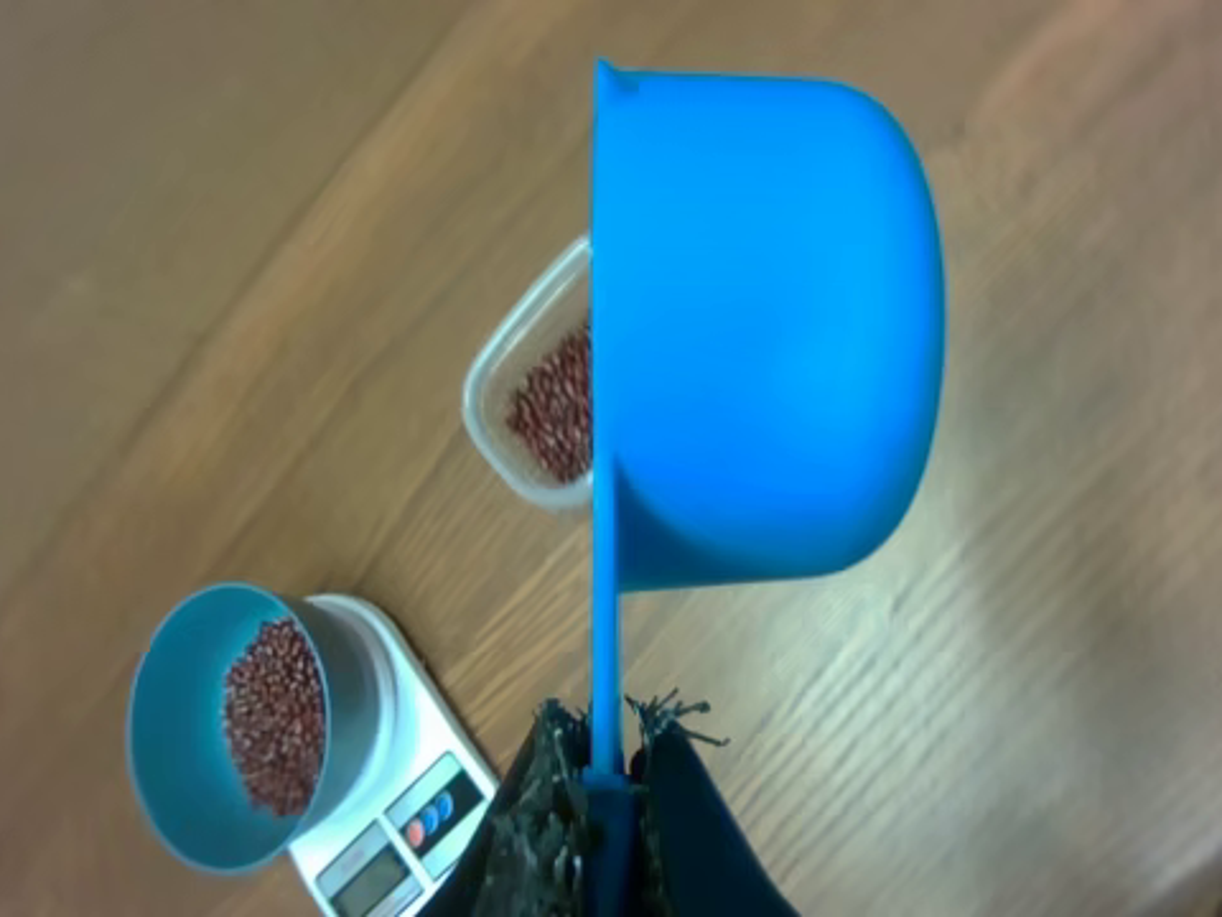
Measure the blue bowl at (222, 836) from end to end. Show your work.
Physical size ≈ 17.2 cm
Opposite edges: (185, 858), (303, 604)
Size in the image = √((303 − 185)² + (858 − 604)²) = 280 px
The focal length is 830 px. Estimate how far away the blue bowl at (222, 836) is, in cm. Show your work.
Distance from the camera = focal length × physical size / size in the image = 830 × 17.2 / 280 = 51.0 cm
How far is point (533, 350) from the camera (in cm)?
51.3
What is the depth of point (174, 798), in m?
0.520
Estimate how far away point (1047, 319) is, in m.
0.443
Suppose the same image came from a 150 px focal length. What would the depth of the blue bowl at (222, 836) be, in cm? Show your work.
Distance from the camera = focal length × physical size / size in the image = 150 × 17.2 / 280 = 9.2 cm
